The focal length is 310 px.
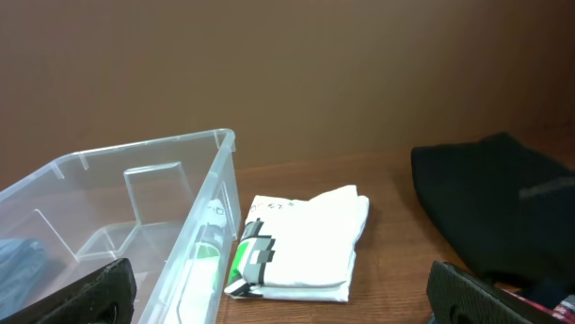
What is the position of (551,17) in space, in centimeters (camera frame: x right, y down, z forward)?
(43.1, -23.5, 49.2)

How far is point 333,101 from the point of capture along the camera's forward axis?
56.8cm

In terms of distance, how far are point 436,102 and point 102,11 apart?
60.7 cm

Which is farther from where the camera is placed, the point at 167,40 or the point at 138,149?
the point at 167,40

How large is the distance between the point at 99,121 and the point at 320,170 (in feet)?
1.476

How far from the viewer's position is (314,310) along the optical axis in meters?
0.300

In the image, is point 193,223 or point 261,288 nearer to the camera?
point 193,223

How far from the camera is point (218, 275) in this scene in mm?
343

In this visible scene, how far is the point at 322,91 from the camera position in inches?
22.06

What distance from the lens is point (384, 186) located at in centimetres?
48.7

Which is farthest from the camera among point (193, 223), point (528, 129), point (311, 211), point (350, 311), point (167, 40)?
point (528, 129)

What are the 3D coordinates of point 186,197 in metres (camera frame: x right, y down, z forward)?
(-0.158, 0.056, 0.480)

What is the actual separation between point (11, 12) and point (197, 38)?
1.033ft

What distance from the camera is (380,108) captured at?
0.572 m

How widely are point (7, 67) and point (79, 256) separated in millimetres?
401

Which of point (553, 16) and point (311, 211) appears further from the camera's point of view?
point (553, 16)

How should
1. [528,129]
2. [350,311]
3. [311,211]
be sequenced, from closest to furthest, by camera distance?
[350,311], [311,211], [528,129]

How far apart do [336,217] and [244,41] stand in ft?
1.107

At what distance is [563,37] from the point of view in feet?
1.656

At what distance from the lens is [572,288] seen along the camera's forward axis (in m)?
0.253

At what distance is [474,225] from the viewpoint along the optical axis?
1.070ft

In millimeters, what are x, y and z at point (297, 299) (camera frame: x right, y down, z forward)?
(11, 140, 310)

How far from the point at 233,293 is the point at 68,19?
536 mm
